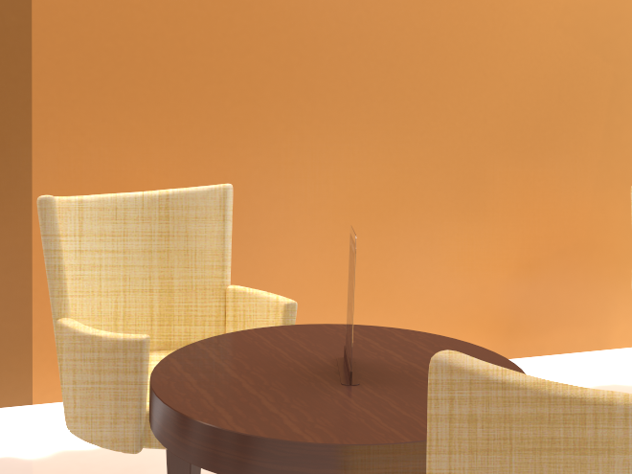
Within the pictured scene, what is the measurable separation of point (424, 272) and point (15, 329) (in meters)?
1.74

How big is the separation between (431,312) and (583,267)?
2.87 ft

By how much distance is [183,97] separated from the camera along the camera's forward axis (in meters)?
3.41

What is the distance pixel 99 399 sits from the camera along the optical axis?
2343 mm

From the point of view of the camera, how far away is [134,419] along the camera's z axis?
2.31m

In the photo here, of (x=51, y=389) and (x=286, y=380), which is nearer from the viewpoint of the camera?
(x=286, y=380)

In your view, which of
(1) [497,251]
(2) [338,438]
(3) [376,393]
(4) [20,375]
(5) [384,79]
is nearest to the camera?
(2) [338,438]

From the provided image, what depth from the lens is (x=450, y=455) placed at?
987 millimetres

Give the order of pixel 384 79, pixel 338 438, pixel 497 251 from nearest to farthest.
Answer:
pixel 338 438 → pixel 384 79 → pixel 497 251

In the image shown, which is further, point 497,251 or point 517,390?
point 497,251

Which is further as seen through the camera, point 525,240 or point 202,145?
point 525,240

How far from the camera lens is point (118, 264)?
2.80m

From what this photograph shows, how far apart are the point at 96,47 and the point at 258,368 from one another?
1.76 meters

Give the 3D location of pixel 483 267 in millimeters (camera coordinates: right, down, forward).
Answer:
(794, 146, 3997)

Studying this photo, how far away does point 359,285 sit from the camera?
12.5ft

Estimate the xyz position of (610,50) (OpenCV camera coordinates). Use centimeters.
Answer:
(145, -92, 405)

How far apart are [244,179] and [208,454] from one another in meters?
1.98

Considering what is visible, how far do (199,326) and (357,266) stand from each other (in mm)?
1041

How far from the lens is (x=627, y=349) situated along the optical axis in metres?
4.52

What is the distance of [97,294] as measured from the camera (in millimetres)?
2731

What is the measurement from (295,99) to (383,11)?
0.55 metres

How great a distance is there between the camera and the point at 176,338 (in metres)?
2.92

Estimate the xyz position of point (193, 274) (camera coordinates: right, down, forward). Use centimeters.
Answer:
(-41, 12, 292)
